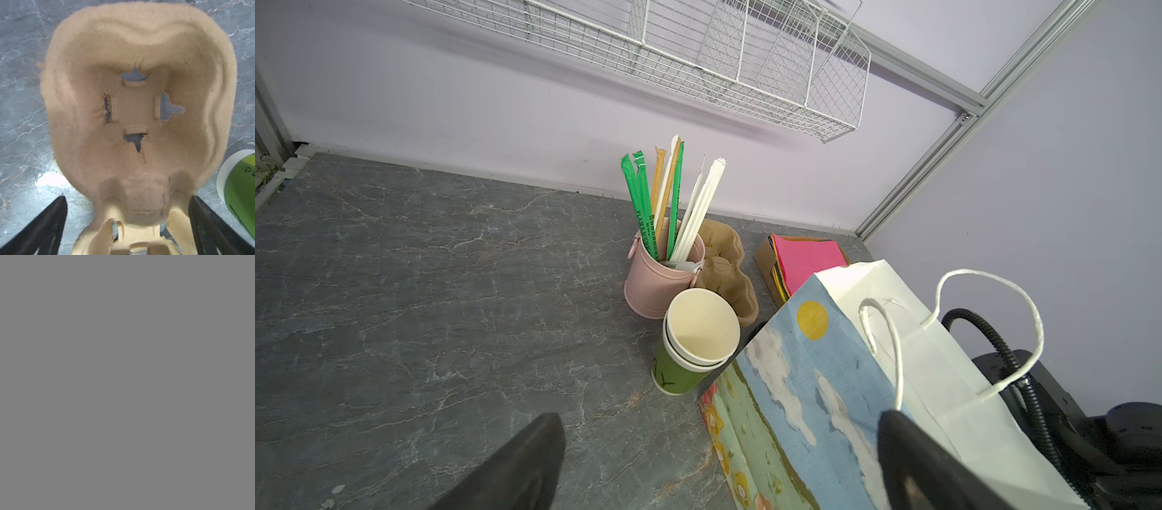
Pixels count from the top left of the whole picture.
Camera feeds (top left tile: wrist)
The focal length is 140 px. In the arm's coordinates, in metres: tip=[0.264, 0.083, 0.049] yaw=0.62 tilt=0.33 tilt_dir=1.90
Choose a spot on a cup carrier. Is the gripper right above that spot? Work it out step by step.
Cup carrier: at (137, 110)
Going straight down, the gripper lands at: (121, 173)
Gap right in the image ≈ 0.012 m
Gap up in the image ≈ 0.055 m
Image right, in the arm's axes = (cos(yaw), sin(yaw)) = (cos(0.62), sin(0.62)) = (0.814, 0.581)
Image up, in the arm's axes = (-sin(yaw), cos(yaw)) = (-0.581, 0.814)
Move = gap right * image right + gap up * image up = 0.012 * (0.814, 0.581) + 0.055 * (-0.581, 0.814) = (-0.022, 0.052) m
Target = tip + move = (0.264, 0.083) + (-0.022, 0.052) = (0.242, 0.135) m
Length of the move = sqrt((-0.022)^2 + 0.052^2) = 0.056 m
Lined up (within 0.02 m)? 0.056 >= 0.02, so no
